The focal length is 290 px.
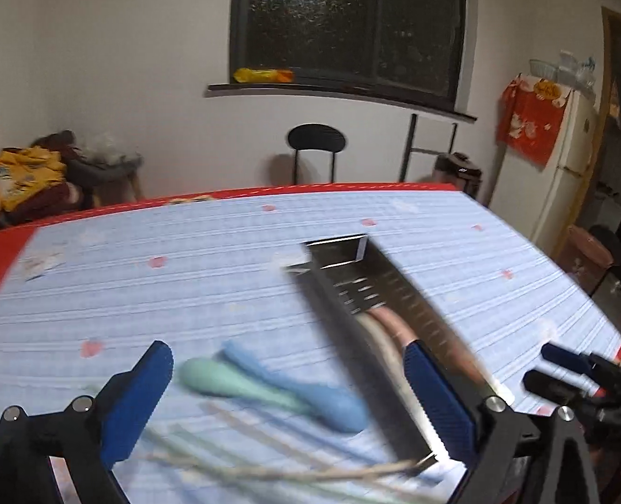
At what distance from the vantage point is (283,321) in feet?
1.003

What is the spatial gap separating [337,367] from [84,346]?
0.274 meters

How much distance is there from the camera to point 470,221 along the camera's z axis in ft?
1.894

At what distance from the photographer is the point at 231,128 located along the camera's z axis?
3.774 feet

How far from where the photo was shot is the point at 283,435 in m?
0.200

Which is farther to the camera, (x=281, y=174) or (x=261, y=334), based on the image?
(x=281, y=174)

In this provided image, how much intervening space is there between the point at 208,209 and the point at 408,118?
1.327m

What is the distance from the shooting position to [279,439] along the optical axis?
0.197 metres

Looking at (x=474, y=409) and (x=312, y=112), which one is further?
(x=312, y=112)

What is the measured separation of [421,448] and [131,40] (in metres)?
1.425

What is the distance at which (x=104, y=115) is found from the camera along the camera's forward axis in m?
0.888

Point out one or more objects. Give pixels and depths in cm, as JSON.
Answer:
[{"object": "green spoon", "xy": [218, 378], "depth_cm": 22.2}, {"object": "blue spoon", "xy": [313, 397], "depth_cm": 21.7}, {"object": "tray", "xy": [338, 254], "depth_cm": 39.1}]

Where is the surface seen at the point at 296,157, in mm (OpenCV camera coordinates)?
(-56, -395, 1170)

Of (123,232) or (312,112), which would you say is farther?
(312,112)

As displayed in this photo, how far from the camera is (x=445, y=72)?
1.440 m

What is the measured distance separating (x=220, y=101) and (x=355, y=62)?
729 millimetres

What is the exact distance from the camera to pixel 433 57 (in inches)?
53.60

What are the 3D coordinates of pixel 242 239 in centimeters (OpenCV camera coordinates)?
(-10.4, -2.0, 43.1)
